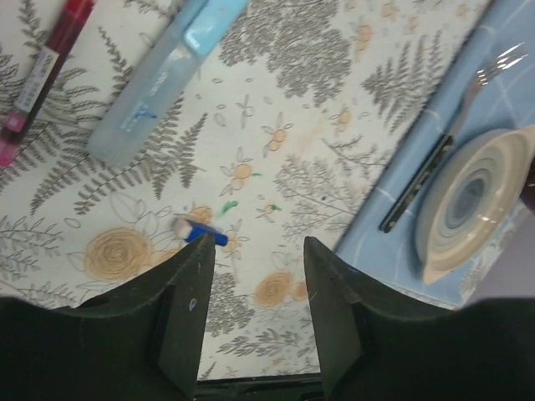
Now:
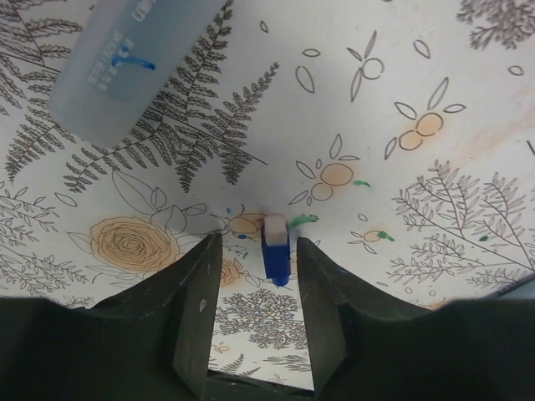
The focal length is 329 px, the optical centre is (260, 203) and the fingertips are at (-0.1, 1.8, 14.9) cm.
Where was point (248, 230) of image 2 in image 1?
[198, 220]
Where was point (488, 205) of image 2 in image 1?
[318, 176]
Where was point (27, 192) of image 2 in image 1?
[42, 222]
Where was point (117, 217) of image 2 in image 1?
[109, 230]
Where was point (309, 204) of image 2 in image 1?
[231, 193]
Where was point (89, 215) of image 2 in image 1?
[88, 233]
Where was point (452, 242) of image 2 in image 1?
[310, 204]
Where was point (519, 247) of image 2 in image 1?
[341, 200]
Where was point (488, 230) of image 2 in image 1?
[324, 192]
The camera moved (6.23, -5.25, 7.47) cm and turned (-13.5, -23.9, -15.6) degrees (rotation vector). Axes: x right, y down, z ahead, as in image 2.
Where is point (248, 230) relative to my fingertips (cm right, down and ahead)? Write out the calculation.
In image 1: (198, 220)
Lens distortion: small
Corrected for the turn = (198, 220) rotated by (13.5, 23.9, 15.6) degrees = (345, 143)
Disparity in x = 345 - 248 = 97 px
Pixels from centre = 345 - 260 = 85 px
Depth = (focal length * move right - pixels from centre * move ahead) / disparity = (329 * 6.23 - 85 * 7.47) / 97 = (2049.67 - 634.95) / 97 = 1414.72 / 97 = 14.6 cm
Right of the camera = (x - centre x) * depth / focal length = (248 - 260) * 14.6 / 329 = -0.5 cm
Down from the camera = (y - centre y) * depth / focal length = (230 - 203) * 14.6 / 329 = 1.2 cm
Offset = (right, down, depth) - fingertips = (-0.5, 1.2, 14.6) - (-0.1, 1.8, 14.9) = (-0.4, -0.6, -0.3) cm
If I closed now, would that point be between the fingertips? yes
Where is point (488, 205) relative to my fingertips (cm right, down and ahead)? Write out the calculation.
In image 1: (318, 176)
Lens distortion: small
Corrected for the turn = (318, 176) rotated by (13.5, 23.9, 15.6) degrees = (506, 124)
Disparity in y = 124 - 205 = -81 px
Pixels from centre = 124 - 203 = -79 px
Depth = (focal length * move down - pixels from centre * move ahead) / disparity = (329 * (-5.25) - (-79) * 7.47) / (-81) = (-1727.25 - (-590.13)) / (-81) = -1137.12 / (-81) = 14.0 cm
Right of the camera = (x - centre x) * depth / focal length = (488 - 260) * 14.0 / 329 = 9.7 cm
Down from the camera = (y - centre y) * depth / focal length = (205 - 203) * 14.0 / 329 = 0.1 cm
Offset = (right, down, depth) - fingertips = (9.7, 0.1, 14.0) - (-0.1, 1.8, 14.9) = (9.8, -1.7, -0.9) cm
If I closed now, would that point be between the fingertips? no
